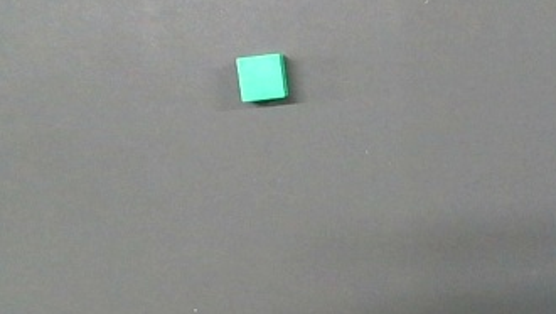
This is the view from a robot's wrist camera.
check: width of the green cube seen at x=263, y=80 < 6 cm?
yes
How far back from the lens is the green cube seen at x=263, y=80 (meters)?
0.541
